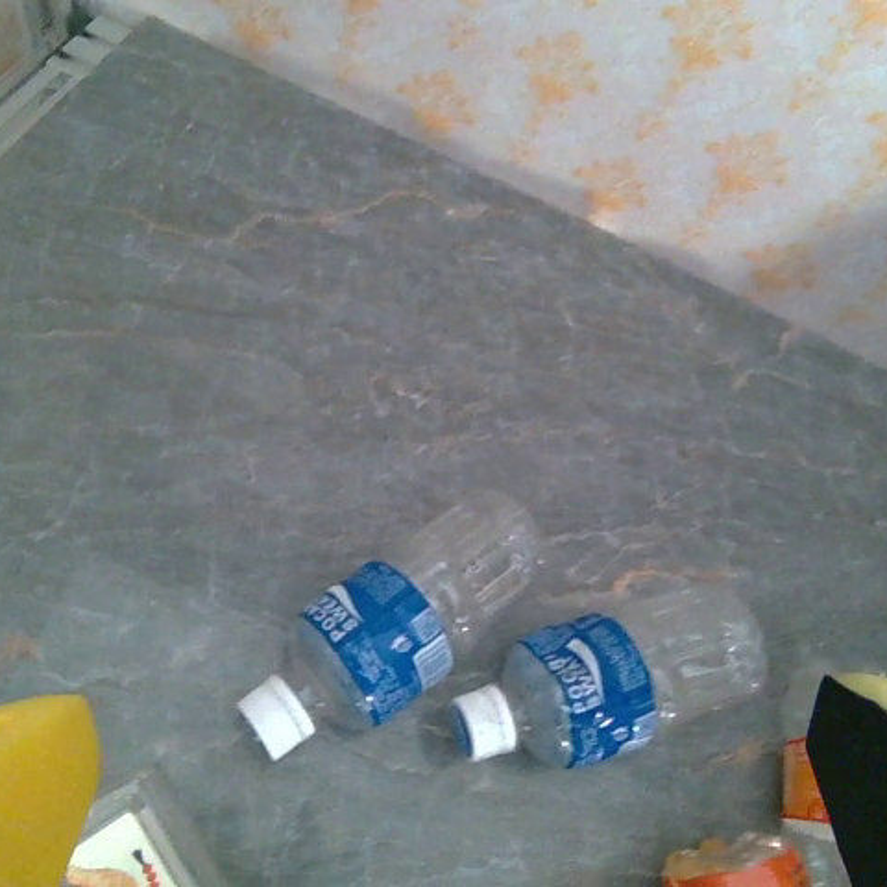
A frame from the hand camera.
> Suppose the white cap at (x=272, y=710) gets bumped leftward in the photo. Does that move it toward the centre?
no
> Which way should the white cap at (x=272, y=710) slide to reach the farther side edge of the photo, right or left?
right
